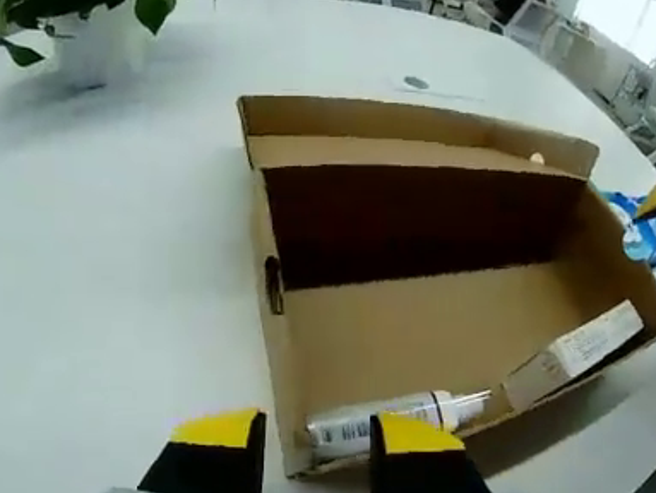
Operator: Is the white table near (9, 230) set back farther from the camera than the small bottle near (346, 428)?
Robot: yes
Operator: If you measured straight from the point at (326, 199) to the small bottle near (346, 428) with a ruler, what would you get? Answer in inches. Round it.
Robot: ~5 in
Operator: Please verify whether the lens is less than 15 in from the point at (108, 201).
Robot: yes
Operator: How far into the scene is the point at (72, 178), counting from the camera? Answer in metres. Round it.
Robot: ~0.29 m
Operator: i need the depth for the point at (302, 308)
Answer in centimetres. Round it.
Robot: ~24 cm
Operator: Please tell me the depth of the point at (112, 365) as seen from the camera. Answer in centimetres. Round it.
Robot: ~19 cm
